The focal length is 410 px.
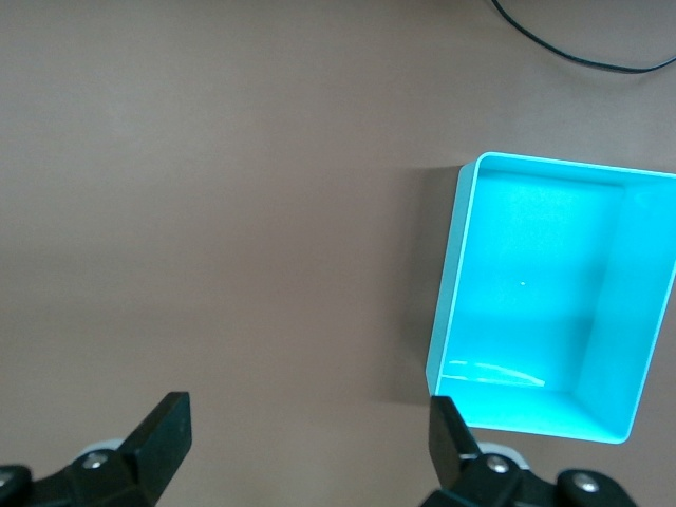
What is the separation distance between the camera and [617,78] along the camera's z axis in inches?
20.04

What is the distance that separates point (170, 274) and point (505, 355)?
0.485 metres

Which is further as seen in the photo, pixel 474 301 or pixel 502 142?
pixel 474 301

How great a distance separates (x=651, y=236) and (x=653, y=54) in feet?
0.741

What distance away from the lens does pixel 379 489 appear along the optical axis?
624 millimetres

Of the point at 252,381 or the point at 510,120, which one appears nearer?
the point at 510,120

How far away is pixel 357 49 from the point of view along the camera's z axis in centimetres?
50.9

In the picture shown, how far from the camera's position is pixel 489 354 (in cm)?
57.9

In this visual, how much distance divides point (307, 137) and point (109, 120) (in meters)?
0.261

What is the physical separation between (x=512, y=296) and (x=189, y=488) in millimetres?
568

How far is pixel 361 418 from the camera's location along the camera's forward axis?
1.976 feet

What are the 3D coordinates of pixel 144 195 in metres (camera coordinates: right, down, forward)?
(-0.264, -0.080, 0.547)

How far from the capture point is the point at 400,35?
505mm

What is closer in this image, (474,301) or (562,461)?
(474,301)

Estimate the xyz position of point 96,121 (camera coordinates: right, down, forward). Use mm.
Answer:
(-319, -175, 531)

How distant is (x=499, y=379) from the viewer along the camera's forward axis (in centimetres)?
58.5

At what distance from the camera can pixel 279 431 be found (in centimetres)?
60.9

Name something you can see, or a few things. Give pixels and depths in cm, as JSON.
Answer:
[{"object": "blue box", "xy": [549, 349], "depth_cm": 57.5}]
